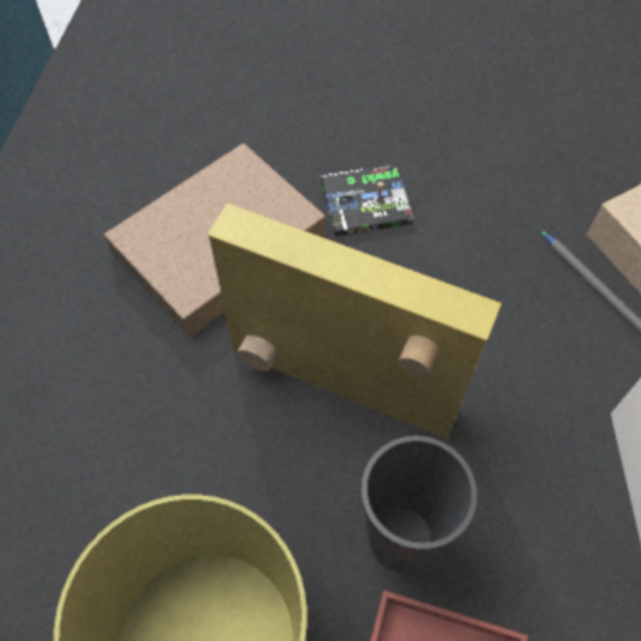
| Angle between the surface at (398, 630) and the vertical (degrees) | 90 |
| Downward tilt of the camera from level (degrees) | 60 |
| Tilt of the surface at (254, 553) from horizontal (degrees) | 83 |
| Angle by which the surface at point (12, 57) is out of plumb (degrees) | 0 |
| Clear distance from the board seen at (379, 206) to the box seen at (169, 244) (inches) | 0.3 |
